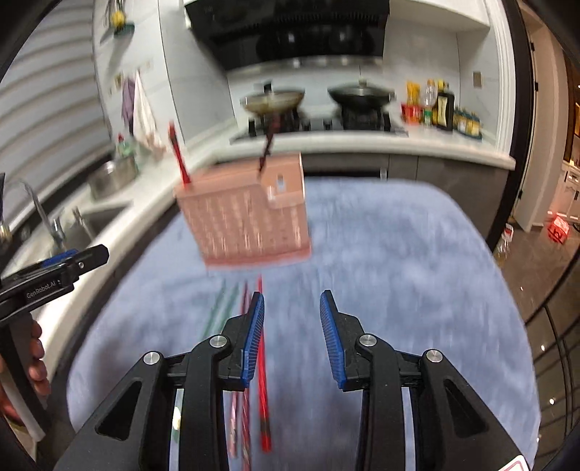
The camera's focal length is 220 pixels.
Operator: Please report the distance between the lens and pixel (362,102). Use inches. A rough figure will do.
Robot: 31 in
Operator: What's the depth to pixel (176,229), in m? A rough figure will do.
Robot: 0.49 m
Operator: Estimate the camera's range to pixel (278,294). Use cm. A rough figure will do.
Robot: 30 cm
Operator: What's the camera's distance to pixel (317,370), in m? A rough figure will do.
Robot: 0.21 m
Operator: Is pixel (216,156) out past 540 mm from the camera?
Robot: yes
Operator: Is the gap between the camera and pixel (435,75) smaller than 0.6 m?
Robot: no
